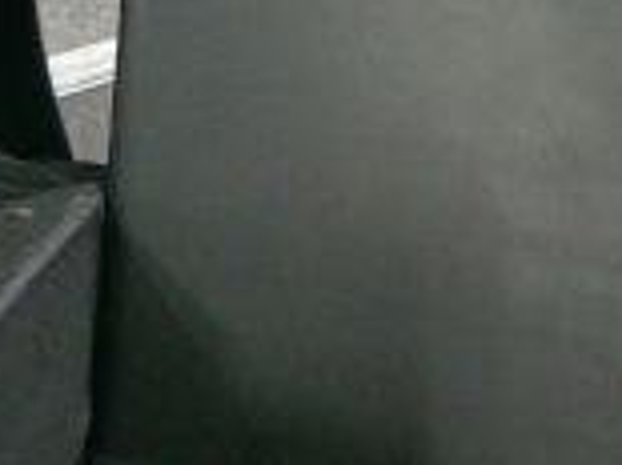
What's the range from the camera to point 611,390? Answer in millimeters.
roughly 81 mm
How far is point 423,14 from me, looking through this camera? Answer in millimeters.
roughly 82 mm
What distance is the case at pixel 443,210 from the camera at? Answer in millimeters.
roughly 81 mm
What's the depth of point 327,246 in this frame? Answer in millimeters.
roughly 81 mm
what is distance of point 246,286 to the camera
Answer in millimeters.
roughly 81 mm
